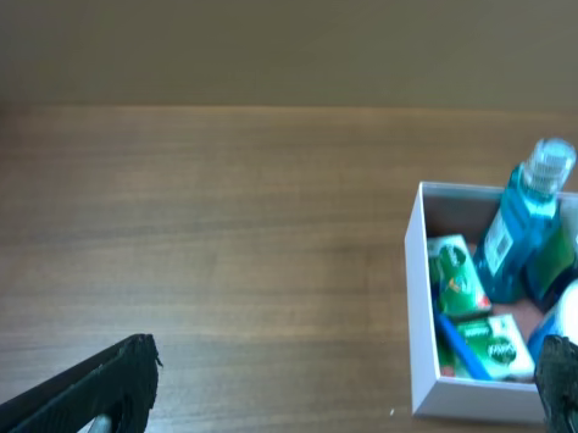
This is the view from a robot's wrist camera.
On which side, left or right, of the fingers is the box at x=455, y=207?
(1) right
(2) left
1
The blue bottle at x=523, y=226: nearer than 42 cm to the end effector's fingertips?
(1) No
(2) Yes
2
Given the gripper's current pointing direction, how far ahead of the fingertips is the box at x=455, y=207?
(1) 14.2 cm
(2) 6.8 cm
(3) 29.7 cm
(4) 3.3 cm
3
